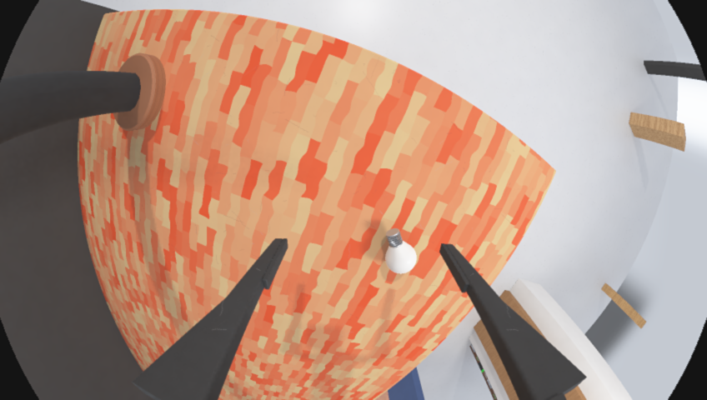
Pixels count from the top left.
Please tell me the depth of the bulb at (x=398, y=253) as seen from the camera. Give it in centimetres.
21.3 centimetres
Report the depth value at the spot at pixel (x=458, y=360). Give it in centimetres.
156.7 centimetres
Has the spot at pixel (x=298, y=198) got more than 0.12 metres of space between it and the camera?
Yes
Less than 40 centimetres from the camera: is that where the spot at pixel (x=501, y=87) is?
No
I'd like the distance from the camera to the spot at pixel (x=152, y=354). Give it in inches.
13.8 inches
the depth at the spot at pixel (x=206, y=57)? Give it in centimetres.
16.6 centimetres
